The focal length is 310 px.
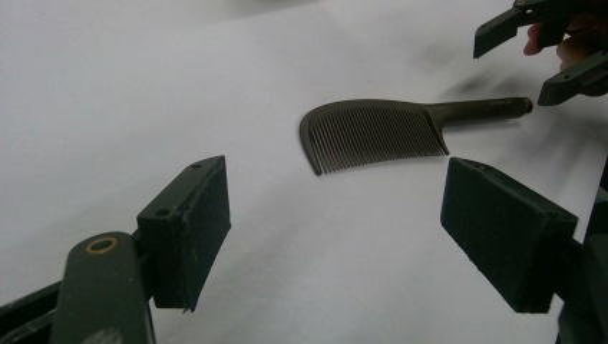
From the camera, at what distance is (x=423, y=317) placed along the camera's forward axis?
158mm

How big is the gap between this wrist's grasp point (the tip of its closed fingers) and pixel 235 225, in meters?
0.065

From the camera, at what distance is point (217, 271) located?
0.139 meters

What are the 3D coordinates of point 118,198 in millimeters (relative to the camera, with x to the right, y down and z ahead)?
(-86, 12, 143)

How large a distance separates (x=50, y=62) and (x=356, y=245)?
7.82 inches

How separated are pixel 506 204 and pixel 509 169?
20.0cm

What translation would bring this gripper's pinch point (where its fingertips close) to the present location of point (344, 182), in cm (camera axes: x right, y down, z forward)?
(1.5, 0.4, 7.7)

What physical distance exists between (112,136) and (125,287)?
13.4 centimetres

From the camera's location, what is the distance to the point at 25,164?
14.0 centimetres

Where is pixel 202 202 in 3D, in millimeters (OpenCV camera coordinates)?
(-25, 8, 77)

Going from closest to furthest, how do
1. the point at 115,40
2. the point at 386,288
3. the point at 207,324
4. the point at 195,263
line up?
the point at 195,263, the point at 207,324, the point at 386,288, the point at 115,40

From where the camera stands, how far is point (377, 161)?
0.666 ft

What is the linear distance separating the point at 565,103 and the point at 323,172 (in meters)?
0.318

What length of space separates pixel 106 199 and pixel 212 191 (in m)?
0.087

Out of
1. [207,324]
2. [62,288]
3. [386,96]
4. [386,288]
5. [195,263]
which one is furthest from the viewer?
[386,96]

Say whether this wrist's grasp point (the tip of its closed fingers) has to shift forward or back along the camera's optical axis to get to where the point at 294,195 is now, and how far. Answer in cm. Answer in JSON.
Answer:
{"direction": "forward", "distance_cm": 6.2}

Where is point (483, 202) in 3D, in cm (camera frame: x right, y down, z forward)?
(5.1, 0.9, 8.8)

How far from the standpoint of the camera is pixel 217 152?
6.84 inches

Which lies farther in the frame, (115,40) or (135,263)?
(115,40)

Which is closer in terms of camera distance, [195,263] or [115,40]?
[195,263]

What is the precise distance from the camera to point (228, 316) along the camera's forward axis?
0.131 metres

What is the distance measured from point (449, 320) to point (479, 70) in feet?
0.865

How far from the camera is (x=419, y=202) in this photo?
19.8cm

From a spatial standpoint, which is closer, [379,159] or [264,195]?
[264,195]

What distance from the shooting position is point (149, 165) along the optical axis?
158mm

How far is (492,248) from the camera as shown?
85 millimetres

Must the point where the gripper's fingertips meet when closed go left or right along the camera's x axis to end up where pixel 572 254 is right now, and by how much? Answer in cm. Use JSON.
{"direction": "right", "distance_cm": 5.1}
